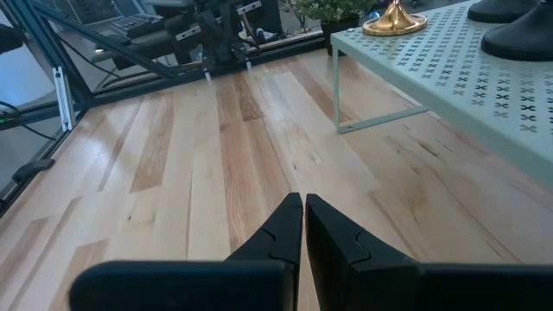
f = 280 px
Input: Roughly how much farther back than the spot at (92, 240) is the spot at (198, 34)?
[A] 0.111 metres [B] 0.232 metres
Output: B
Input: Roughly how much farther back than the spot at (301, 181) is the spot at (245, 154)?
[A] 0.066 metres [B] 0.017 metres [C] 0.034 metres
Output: A
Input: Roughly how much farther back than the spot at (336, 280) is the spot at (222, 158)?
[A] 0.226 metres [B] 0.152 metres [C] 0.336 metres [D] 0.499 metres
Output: C
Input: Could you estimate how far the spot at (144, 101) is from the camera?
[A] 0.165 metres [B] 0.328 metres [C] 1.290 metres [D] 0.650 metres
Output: D
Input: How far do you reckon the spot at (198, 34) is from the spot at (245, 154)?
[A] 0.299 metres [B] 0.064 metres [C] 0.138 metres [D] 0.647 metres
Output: A
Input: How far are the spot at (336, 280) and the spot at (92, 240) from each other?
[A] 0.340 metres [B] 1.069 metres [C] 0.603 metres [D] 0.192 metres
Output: A
